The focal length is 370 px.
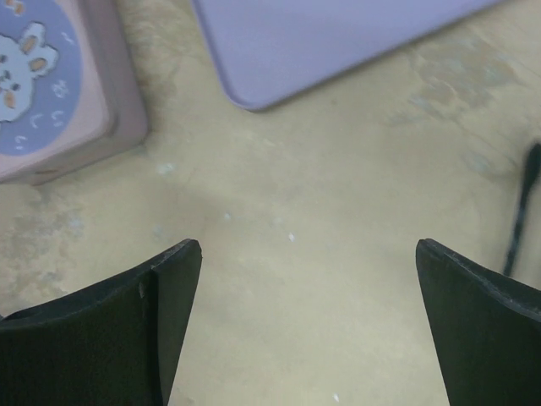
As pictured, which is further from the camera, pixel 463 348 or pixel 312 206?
pixel 312 206

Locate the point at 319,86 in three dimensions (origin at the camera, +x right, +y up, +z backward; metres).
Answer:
(0.047, 0.111, -0.350)

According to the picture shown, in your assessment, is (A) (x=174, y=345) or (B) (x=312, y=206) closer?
(A) (x=174, y=345)

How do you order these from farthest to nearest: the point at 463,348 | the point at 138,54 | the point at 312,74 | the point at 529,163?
the point at 138,54, the point at 312,74, the point at 529,163, the point at 463,348

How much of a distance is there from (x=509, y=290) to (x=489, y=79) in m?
0.284

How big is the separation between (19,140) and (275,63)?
0.867 ft

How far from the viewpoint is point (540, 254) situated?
29.1cm

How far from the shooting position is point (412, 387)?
329 mm

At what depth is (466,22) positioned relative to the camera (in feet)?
1.003

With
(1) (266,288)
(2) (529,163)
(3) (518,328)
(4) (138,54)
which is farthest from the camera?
(4) (138,54)

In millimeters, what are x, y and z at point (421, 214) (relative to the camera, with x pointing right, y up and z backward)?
(138, -10, -323)

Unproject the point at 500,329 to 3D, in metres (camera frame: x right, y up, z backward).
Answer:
(0.053, -0.029, -0.078)

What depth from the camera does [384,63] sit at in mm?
330

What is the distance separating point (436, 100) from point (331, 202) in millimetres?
133

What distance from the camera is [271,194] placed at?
369 millimetres

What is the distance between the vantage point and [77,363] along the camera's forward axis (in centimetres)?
7.5

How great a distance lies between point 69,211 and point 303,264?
0.283 m

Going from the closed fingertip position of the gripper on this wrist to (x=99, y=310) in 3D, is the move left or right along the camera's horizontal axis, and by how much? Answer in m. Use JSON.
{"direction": "left", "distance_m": 0.052}

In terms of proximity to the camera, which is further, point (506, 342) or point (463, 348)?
point (463, 348)

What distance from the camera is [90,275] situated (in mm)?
444

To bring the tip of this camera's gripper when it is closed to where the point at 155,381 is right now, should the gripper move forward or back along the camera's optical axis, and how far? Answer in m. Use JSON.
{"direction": "back", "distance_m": 0.039}

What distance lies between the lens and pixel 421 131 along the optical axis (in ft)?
1.053

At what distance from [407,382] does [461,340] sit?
0.903ft

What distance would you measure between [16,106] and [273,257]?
296 mm

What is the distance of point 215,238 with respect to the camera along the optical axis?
39.1 centimetres

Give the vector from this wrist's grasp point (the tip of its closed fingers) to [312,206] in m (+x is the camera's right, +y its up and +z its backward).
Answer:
(0.026, 0.014, -0.207)

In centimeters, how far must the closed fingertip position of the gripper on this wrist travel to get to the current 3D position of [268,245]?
22.5
